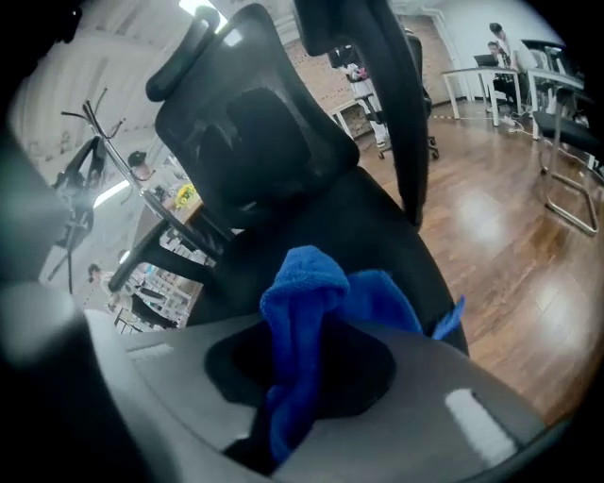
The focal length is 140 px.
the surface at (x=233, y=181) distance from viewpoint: 35.8 centimetres
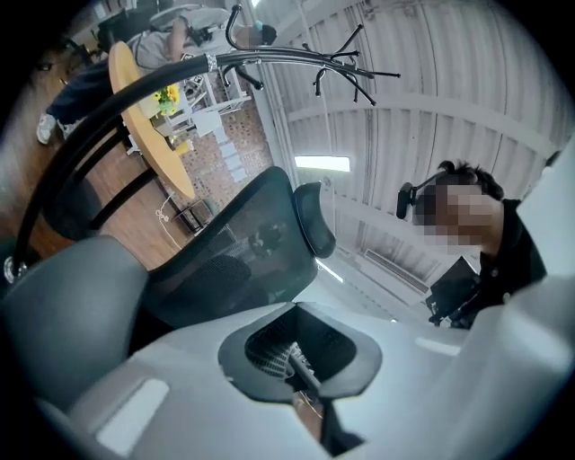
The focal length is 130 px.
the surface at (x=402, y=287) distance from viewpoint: 183.5 centimetres
